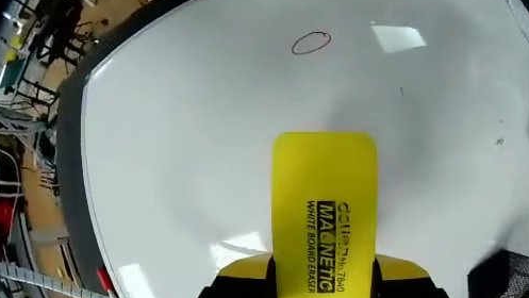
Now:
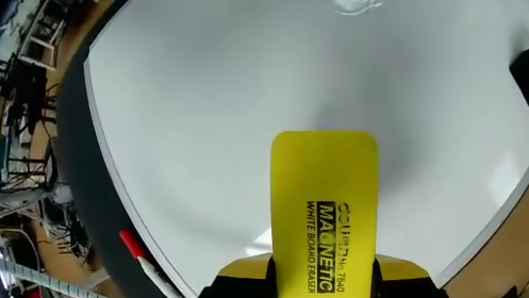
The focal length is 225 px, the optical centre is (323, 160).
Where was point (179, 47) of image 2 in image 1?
[150, 156]
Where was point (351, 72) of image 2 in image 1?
hidden
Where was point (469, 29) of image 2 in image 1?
[446, 231]
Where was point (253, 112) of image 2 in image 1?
[198, 261]
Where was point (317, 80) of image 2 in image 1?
hidden
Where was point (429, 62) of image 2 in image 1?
hidden
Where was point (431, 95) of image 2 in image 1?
out of view
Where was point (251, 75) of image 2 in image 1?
[201, 230]
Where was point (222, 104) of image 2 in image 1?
[177, 241]
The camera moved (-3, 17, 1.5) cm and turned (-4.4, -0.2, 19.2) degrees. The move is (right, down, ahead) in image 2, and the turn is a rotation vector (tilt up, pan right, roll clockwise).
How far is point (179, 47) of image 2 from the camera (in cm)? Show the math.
Match in image 1: (150, 156)
Lens distortion: too large to triangulate
Depth by eye ≈ 18.7 cm
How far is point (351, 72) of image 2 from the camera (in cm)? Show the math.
Match in image 1: hidden, so can't triangulate
Depth by eye ≈ 18.9 cm
